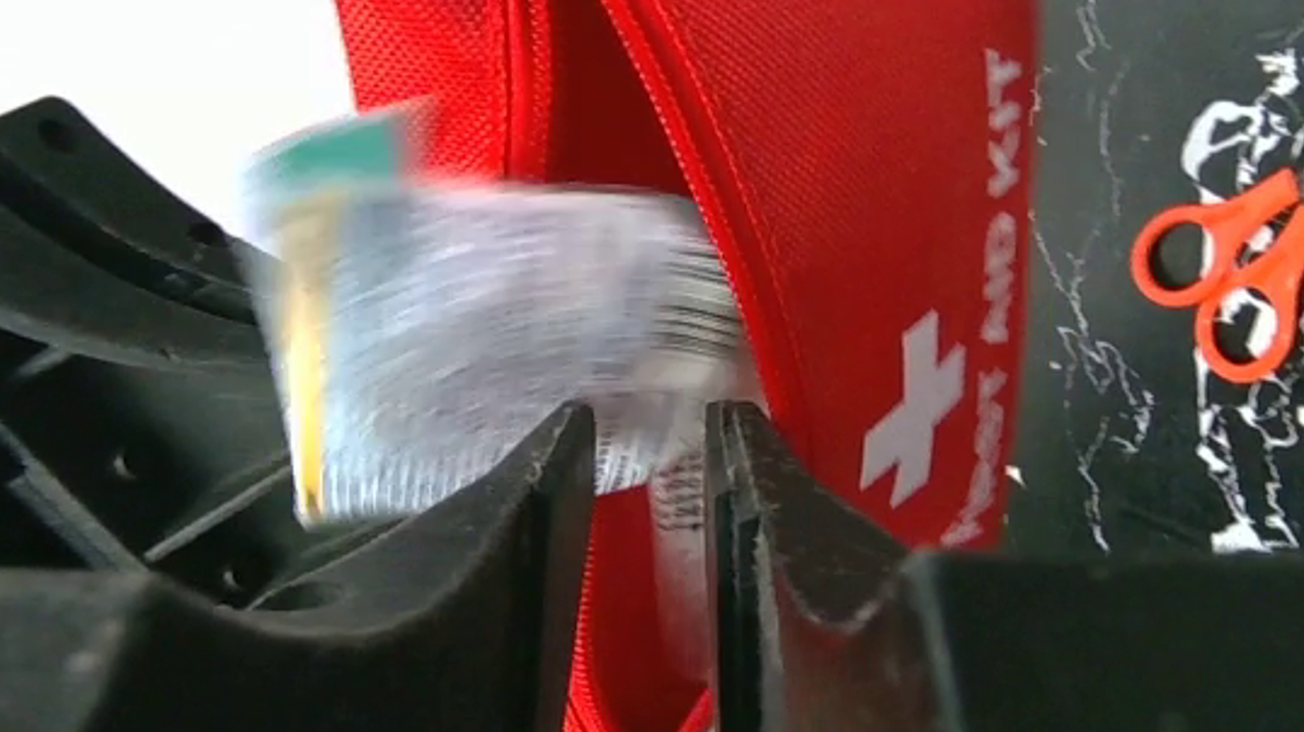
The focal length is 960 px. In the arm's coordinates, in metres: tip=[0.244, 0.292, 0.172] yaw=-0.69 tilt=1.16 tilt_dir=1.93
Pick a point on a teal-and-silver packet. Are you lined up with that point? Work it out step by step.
Teal-and-silver packet: at (481, 326)
Where the gripper would land if it went straight down: (1256, 264)
Gap right in the picture ~ -0.005 m
Gap up in the picture ~ 0.018 m (measured in the arm's xy plane; from this camera angle, the point appears below the landing spot)
Picture right, in the arm's axes = (cos(yaw), sin(yaw)) = (cos(-0.69), sin(-0.69)) = (0.771, -0.637)
Picture up, in the arm's axes = (-sin(yaw), cos(yaw)) = (0.637, 0.771)
Move = gap right * picture right + gap up * picture up = -0.005 * (0.771, -0.637) + 0.018 * (0.637, 0.771) = (0.008, 0.017) m
Target = tip + move = (0.244, 0.292) + (0.008, 0.017) = (0.252, 0.309) m
Distance to move = sqrt(0.008**2 + 0.017**2) = 0.019 m
Lined up (within 0.02 m)? 0.019 < 0.02, so yes
